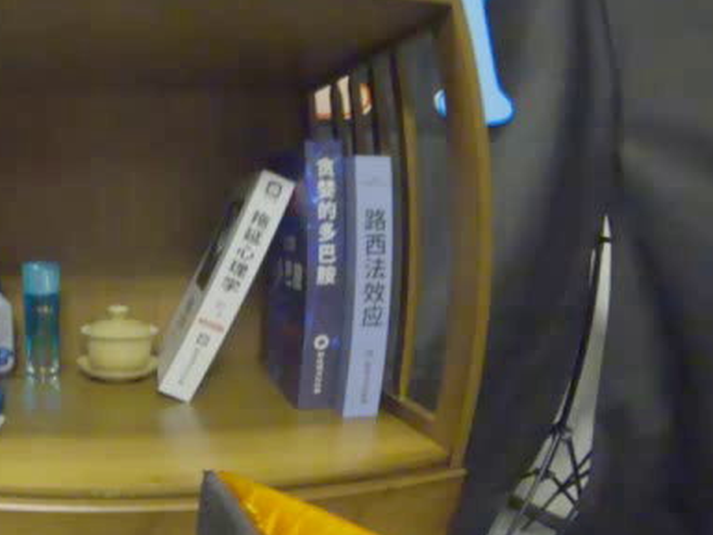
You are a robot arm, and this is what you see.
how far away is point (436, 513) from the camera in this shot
Approximately 44 cm
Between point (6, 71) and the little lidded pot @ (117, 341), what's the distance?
Approximately 34 cm
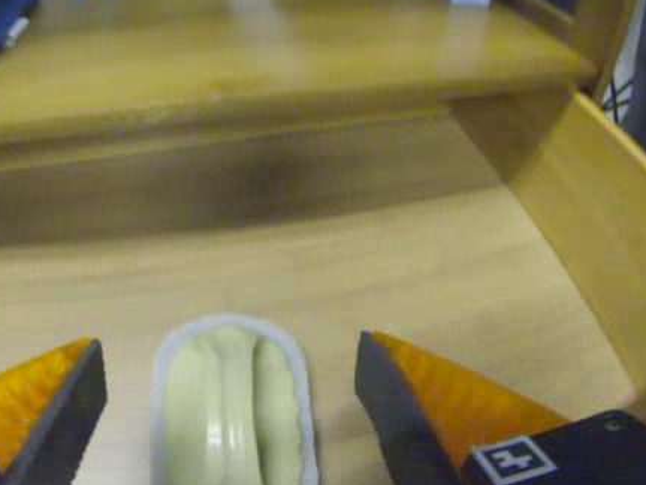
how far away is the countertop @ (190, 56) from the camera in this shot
Approximately 23 cm
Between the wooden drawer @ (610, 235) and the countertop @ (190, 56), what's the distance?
Approximately 27 cm
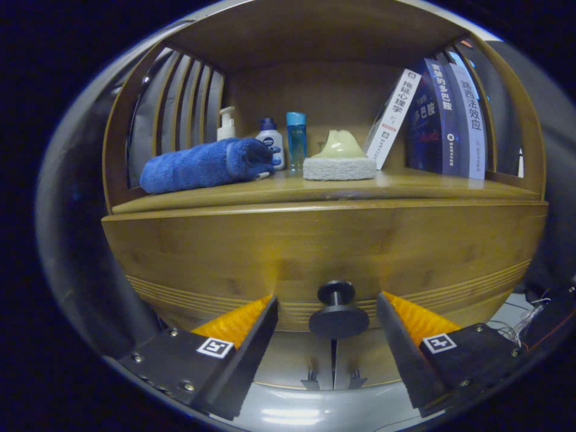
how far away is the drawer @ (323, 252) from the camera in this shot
Approximately 12 cm
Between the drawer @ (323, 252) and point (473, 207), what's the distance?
Approximately 12 cm
